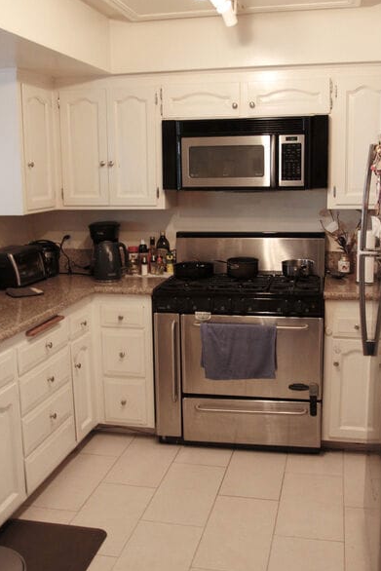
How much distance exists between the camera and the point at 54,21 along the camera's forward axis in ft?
10.3

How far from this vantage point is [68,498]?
125 inches

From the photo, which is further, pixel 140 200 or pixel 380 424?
pixel 140 200

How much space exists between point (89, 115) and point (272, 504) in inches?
94.4

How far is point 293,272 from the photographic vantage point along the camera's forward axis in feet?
12.3

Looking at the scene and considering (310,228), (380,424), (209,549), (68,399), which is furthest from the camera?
(310,228)

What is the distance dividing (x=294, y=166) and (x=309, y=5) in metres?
0.83

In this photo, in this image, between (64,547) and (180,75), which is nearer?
(64,547)

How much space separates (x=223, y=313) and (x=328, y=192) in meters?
0.91

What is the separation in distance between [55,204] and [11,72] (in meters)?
0.80

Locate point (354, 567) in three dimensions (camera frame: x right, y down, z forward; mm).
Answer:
(644, 1109, 2619)

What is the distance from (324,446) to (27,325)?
1.80 m

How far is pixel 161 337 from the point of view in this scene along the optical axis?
3.69 meters

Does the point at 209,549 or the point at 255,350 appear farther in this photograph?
the point at 255,350

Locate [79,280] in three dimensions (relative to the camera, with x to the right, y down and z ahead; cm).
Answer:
(-67, -3, 403)

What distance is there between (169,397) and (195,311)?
0.52 m

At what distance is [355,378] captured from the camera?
11.7 feet

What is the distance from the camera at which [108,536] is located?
2853 mm

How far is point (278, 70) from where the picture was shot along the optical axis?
3717 millimetres

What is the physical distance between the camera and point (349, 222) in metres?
4.03

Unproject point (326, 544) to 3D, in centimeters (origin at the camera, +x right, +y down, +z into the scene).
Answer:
(57, 108, 279)

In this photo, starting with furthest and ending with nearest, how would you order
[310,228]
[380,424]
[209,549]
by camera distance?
1. [310,228]
2. [209,549]
3. [380,424]

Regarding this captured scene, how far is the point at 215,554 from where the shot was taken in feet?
8.92
